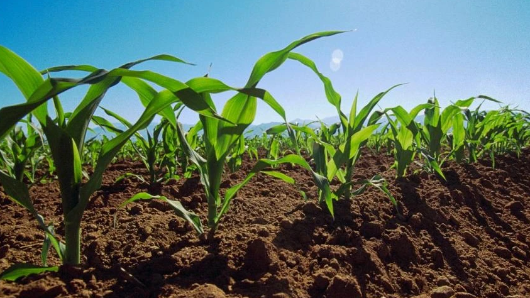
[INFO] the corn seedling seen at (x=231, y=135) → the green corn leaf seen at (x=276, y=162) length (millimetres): 86
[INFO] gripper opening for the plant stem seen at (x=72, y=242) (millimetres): 18
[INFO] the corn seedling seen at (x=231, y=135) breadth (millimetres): 291
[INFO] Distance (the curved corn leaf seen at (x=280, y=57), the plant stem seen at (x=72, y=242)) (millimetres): 389
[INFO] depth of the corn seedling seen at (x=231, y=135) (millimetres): 602
